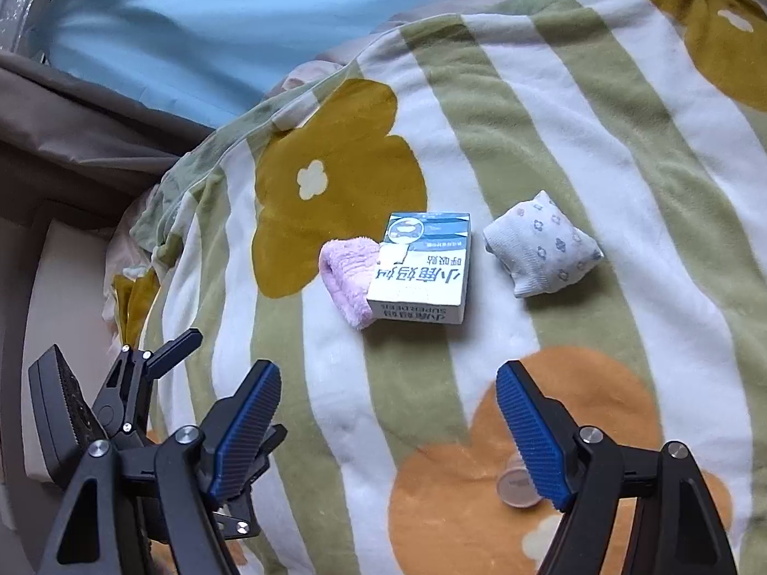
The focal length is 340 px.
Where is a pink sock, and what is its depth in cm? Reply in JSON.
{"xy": [347, 264], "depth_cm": 26.8}
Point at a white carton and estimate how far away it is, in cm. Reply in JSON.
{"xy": [420, 281], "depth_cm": 22.8}
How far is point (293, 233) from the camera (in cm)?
37.0
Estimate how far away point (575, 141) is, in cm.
23.4
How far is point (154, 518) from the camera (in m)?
0.128
